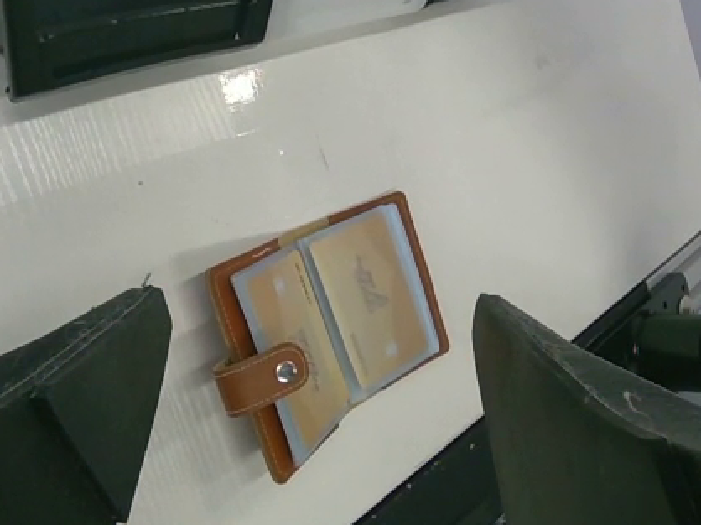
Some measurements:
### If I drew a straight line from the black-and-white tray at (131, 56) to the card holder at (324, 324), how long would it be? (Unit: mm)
162

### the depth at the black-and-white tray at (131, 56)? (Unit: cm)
26.2

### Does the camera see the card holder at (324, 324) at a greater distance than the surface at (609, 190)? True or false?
False

